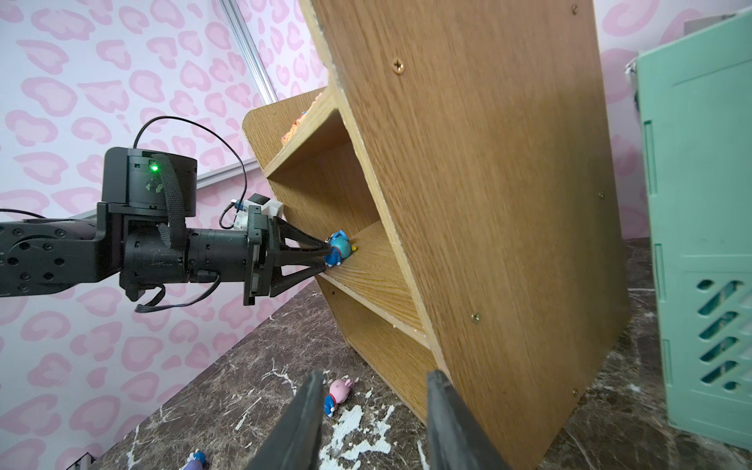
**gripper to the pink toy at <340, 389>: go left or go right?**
left

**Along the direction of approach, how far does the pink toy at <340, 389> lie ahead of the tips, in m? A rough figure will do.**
0.18 meters

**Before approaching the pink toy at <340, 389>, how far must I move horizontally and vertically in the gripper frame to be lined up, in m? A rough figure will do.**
0.05 meters to the left and 0.26 meters down

